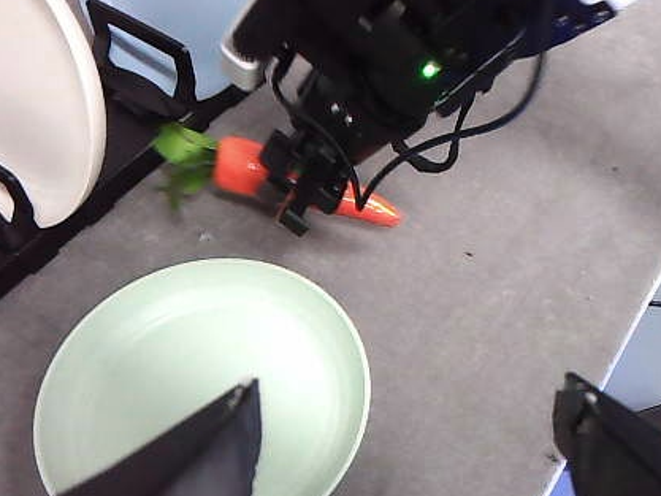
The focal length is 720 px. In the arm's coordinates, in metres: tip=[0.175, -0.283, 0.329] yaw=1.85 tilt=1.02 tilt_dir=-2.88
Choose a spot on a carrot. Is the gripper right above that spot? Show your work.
Carrot: pixel (249, 170)
Where the gripper would land: below the image
Error right in the image ≈ -0.111 m
Error up in the image ≈ 0.317 m
Image right, in the arm's axes = (cos(yaw), sin(yaw)) = (cos(1.85), sin(1.85)) = (-0.276, 0.961)
Image up, in the arm's axes = (-sin(yaw), cos(yaw)) = (-0.961, -0.276)
Move = error right × image right + error up × image up = -0.111 × (-0.276, 0.961) + 0.317 × (-0.961, -0.276) = (-0.274, -0.194) m
Goal = tip + move = (0.175, -0.283) + (-0.274, -0.194) = (-0.099, -0.477) m
Distance to move = √((-0.274)² + (-0.194)²) = 0.336 m
Lined up (within 0.02 m)? 0.336 ≥ 0.02, so no
